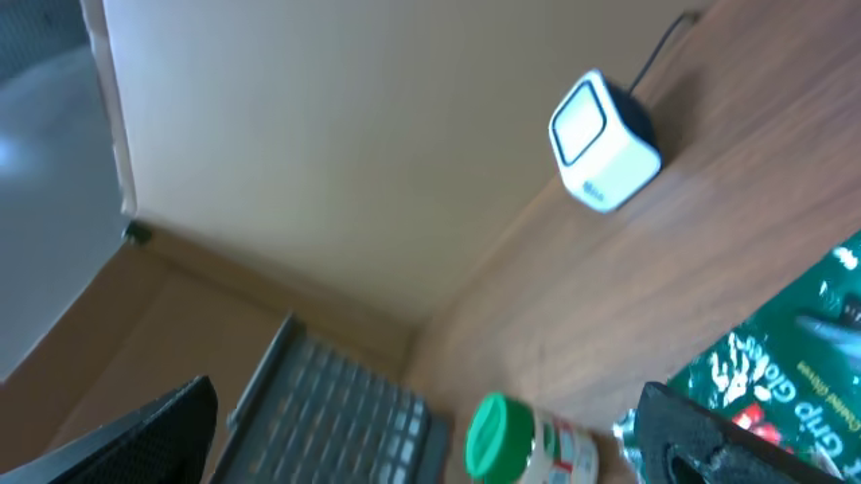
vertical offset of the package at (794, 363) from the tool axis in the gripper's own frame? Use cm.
down: 7.0 centimeters

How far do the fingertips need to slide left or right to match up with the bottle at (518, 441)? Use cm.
right: 6.4 centimeters

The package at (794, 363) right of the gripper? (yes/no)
yes

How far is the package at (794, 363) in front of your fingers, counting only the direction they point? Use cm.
9.5 centimeters

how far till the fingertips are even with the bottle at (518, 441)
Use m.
0.147 meters

